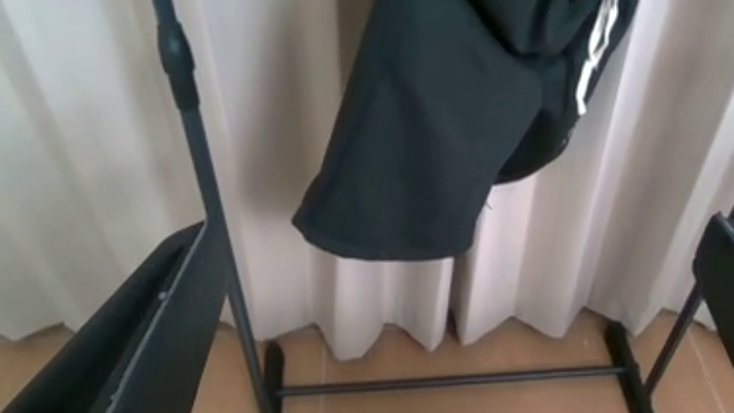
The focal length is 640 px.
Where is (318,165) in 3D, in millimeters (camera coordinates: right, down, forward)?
(-76, -64, 1052)

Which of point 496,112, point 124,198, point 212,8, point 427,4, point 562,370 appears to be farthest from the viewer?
point 562,370

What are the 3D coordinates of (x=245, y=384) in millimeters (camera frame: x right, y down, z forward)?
(-254, 378, 1341)

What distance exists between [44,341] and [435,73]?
1.252m

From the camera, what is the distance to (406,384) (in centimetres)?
130.1

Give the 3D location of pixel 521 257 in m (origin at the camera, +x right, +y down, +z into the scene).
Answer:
(0.309, 0.102, 1.246)

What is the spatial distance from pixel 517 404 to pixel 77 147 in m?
0.935

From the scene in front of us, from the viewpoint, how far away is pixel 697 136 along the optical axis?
3.265 ft

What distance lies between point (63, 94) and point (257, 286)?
19.25 inches

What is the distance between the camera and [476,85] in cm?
58.0

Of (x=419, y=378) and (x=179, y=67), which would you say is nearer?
(x=179, y=67)

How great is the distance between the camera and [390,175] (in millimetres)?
588

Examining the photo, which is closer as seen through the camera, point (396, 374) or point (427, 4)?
point (427, 4)

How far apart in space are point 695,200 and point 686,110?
18.0 cm

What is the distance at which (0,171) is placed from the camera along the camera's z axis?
1092mm

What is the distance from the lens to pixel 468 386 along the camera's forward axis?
1303 millimetres

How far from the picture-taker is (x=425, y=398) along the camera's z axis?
1.287m

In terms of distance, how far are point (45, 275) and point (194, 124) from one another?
2.373 feet

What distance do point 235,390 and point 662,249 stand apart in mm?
905

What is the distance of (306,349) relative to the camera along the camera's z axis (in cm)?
139.0

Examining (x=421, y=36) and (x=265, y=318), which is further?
(x=265, y=318)

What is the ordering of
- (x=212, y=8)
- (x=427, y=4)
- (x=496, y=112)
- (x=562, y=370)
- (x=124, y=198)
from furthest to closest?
(x=562, y=370) → (x=124, y=198) → (x=212, y=8) → (x=496, y=112) → (x=427, y=4)

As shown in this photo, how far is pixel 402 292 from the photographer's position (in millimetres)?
1307
